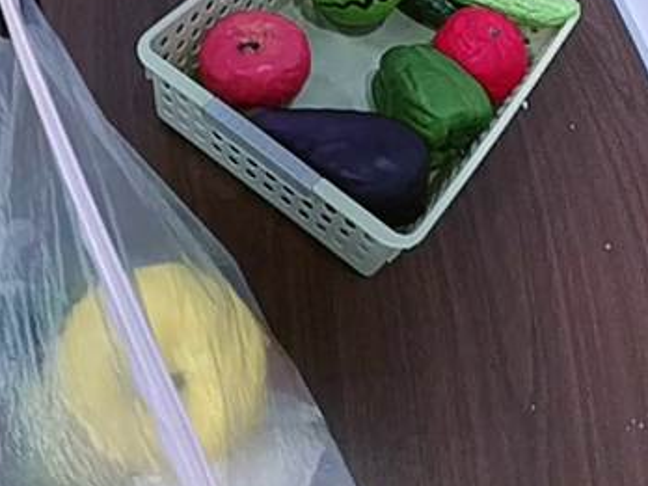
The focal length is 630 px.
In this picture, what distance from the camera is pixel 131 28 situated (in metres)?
0.468

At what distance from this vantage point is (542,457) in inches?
15.92

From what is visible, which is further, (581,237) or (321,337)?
(581,237)

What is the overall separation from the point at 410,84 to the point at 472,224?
0.114 meters

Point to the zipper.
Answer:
(108, 272)

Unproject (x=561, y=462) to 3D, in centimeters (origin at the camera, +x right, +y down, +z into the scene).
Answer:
(17.0, 15.0, 40.6)

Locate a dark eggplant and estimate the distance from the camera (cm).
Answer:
(347, 153), 38.0 cm

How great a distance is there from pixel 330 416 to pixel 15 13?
321 mm

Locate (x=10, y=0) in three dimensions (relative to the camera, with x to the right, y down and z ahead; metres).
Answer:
(-0.063, -0.051, 0.112)

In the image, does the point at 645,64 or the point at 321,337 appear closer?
the point at 321,337

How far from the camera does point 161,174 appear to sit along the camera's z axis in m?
0.425

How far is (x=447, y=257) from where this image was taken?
17.53 inches

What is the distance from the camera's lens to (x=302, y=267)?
0.419 meters

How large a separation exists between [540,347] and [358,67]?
253 millimetres

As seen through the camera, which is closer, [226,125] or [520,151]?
[226,125]

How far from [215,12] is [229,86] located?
0.199ft

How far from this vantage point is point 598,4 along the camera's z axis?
1.980ft

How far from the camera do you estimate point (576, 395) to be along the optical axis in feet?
1.400

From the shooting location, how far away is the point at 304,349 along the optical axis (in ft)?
1.308
